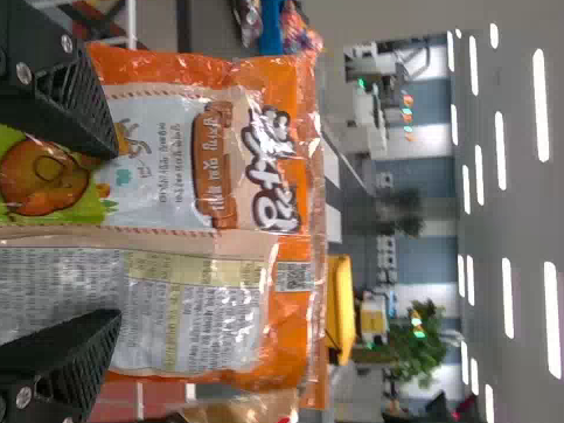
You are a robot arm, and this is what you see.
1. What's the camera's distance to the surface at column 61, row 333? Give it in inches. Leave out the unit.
5.5
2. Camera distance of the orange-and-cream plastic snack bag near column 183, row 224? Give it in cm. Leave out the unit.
15.8
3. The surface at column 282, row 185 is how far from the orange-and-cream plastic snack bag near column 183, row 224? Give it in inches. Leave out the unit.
1.5
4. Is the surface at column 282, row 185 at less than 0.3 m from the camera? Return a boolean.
True
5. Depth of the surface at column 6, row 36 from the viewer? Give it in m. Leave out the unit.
0.107
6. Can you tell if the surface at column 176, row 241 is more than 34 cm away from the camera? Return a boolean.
False
